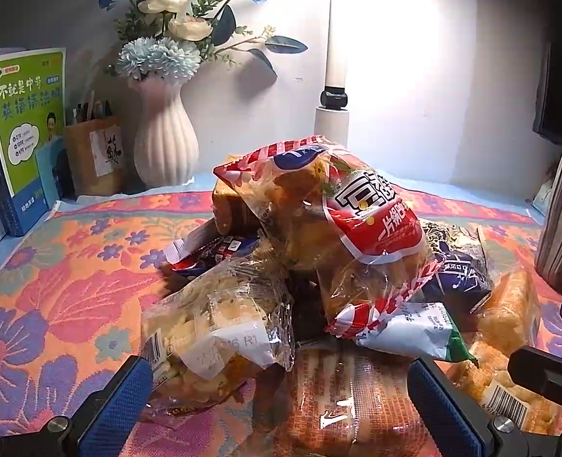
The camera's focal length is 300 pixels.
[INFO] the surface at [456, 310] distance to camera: 0.169 meters
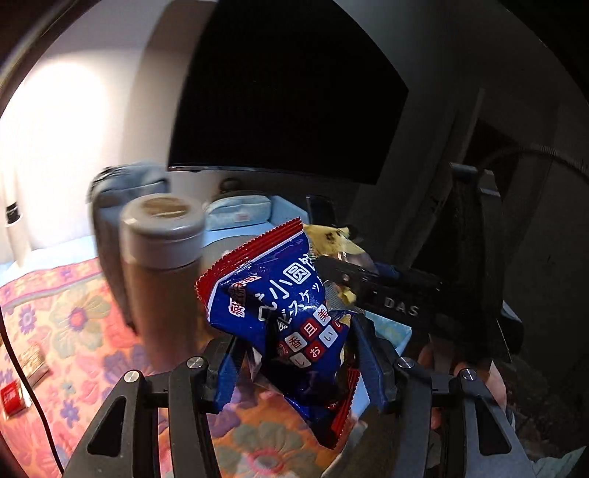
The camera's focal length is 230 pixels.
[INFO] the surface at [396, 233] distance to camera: 1.910 meters
